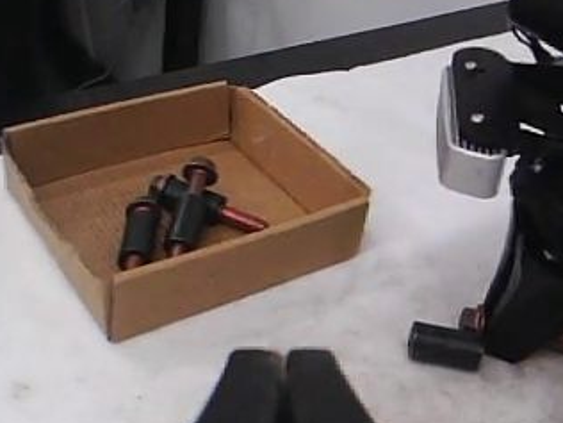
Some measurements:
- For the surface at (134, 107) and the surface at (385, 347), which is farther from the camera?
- The surface at (134, 107) is further away.
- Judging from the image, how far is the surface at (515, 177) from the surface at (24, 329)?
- My estimate is 24.0 cm.
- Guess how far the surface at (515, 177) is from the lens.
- 38.2 cm from the camera.
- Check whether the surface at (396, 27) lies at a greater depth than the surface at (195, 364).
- Yes
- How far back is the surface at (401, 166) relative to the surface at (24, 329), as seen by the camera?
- by 15.8 cm
